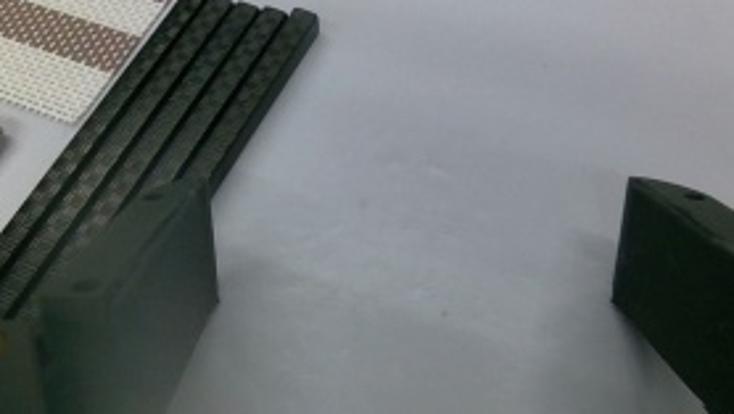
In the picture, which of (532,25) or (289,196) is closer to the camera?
(289,196)

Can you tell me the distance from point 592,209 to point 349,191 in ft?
0.158

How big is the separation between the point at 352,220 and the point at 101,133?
0.175ft

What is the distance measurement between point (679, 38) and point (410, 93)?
6.7cm

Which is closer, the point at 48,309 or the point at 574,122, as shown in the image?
the point at 48,309

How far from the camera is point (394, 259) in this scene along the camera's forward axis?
0.108 meters

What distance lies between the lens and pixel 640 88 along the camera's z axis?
0.126 m

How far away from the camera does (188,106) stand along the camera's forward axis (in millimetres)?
116

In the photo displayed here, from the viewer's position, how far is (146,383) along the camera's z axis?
7.1cm

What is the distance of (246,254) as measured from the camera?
4.27 inches

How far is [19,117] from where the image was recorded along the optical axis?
12.1 centimetres

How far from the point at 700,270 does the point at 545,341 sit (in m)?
0.035

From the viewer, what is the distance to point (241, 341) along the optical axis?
101 millimetres

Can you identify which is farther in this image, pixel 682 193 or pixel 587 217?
pixel 587 217

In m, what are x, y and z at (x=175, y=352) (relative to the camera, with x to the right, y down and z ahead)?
(-0.026, 0.020, 0.079)

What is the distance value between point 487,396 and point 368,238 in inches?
1.37

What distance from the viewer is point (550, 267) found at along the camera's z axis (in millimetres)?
108

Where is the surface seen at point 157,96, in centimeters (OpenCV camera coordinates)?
(-4.4, -2.3, 11.7)

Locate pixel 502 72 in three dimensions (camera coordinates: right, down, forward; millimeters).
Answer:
(31, -30, 128)

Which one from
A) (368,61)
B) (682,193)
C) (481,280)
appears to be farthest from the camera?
(368,61)

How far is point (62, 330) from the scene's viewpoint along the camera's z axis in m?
0.063

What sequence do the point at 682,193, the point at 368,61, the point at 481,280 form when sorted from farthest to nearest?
the point at 368,61, the point at 481,280, the point at 682,193

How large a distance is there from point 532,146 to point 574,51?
2.9 cm
